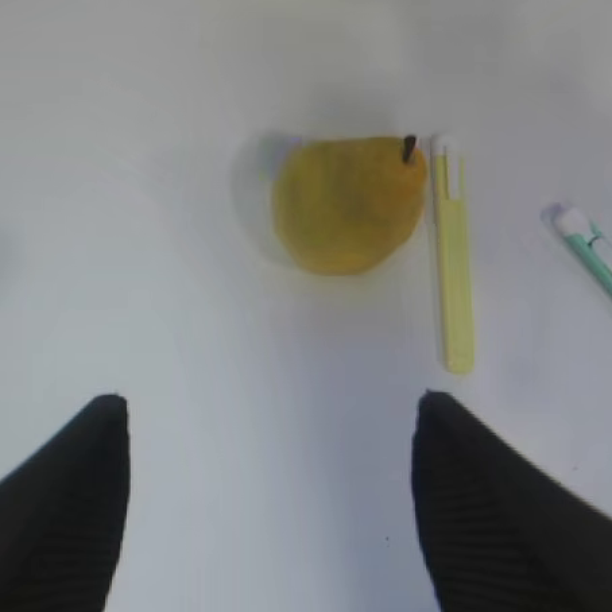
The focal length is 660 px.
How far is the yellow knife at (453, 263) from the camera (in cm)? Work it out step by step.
Physical size ≈ 13.0 cm
Opposite edges: (445, 135), (461, 374)
Size in pixels = sqrt((461 - 445)^2 + (374 - 135)^2) = 240 px
Distance from the camera = focal length * physical size / size in pixels = 660 * 13.0 / 240 = 35.8 cm
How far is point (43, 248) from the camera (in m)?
0.347
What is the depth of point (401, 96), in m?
0.374
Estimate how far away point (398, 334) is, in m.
0.359
